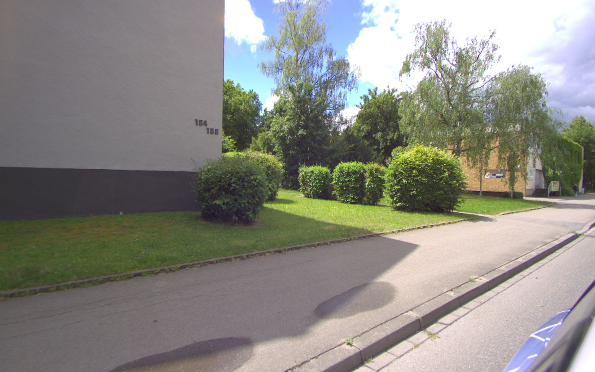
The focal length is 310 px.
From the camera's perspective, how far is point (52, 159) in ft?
22.8

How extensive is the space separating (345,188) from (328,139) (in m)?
12.7

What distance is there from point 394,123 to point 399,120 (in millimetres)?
3216

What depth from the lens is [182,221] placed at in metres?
7.17

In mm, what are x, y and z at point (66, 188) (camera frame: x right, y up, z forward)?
(-5253, -139, 7127)

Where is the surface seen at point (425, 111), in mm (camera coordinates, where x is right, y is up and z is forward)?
(11846, 6158, 27558)

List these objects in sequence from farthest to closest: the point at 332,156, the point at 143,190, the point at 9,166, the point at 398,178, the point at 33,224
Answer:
the point at 332,156, the point at 398,178, the point at 143,190, the point at 9,166, the point at 33,224

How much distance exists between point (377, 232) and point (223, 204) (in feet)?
12.5

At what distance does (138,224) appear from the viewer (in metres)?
6.53

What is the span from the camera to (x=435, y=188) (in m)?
11.8

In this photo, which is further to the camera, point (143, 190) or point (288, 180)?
point (288, 180)

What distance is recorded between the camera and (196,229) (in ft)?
21.2

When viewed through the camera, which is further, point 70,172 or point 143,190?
point 143,190

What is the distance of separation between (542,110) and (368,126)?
1483 cm

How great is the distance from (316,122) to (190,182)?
19.7 m

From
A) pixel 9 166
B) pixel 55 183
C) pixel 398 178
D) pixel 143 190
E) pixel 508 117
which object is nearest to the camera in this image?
pixel 9 166

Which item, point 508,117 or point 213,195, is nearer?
point 213,195

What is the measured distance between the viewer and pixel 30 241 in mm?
5068

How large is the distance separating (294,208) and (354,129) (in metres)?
25.5

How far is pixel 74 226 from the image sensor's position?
19.9ft

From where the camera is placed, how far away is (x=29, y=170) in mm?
6698

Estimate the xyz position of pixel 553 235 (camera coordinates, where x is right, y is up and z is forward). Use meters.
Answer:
(7.10, -1.40, 8.40)

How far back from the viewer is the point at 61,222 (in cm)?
631
